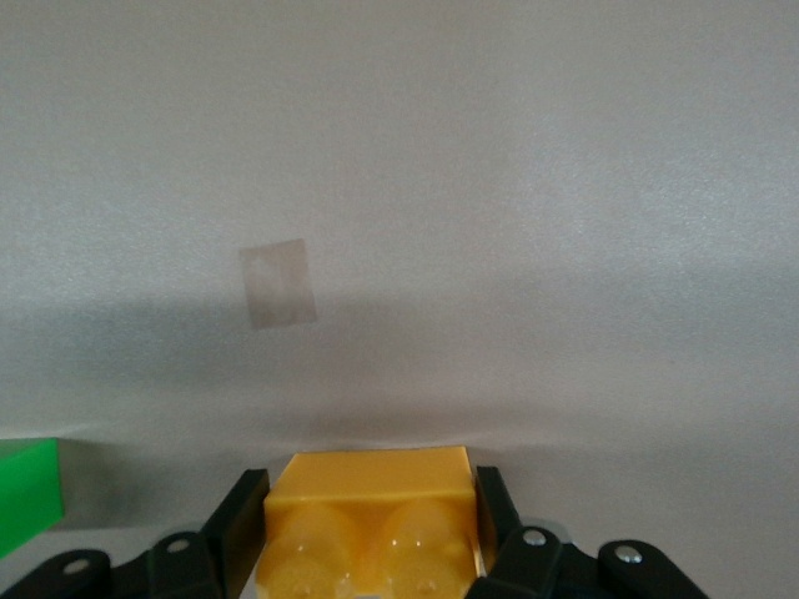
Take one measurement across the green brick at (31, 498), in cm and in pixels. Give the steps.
Physical size ≈ 3.2 cm
Edges: (31, 439), (31, 537)
Size in the image = 537 - 439 = 98 px
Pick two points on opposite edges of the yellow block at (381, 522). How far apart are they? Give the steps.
Physical size ≈ 6.0 cm
Edges: (266, 522), (476, 522)
Size in the image = 476 - 266 = 210 px
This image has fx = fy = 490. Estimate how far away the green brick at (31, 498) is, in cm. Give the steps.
Distance from the camera = focal length × physical size / size in the image = 490 × 3.2 / 98 = 16.0 cm
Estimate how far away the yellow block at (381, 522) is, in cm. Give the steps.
Distance from the camera = focal length × physical size / size in the image = 490 × 6.0 / 210 = 14.0 cm
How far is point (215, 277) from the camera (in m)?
0.17
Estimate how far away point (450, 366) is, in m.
0.17
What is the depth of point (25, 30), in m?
0.17
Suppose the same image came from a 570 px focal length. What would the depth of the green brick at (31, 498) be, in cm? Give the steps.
Distance from the camera = focal length × physical size / size in the image = 570 × 3.2 / 98 = 18.6 cm
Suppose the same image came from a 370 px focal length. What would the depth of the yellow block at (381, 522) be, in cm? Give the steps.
Distance from the camera = focal length × physical size / size in the image = 370 × 6.0 / 210 = 10.6 cm
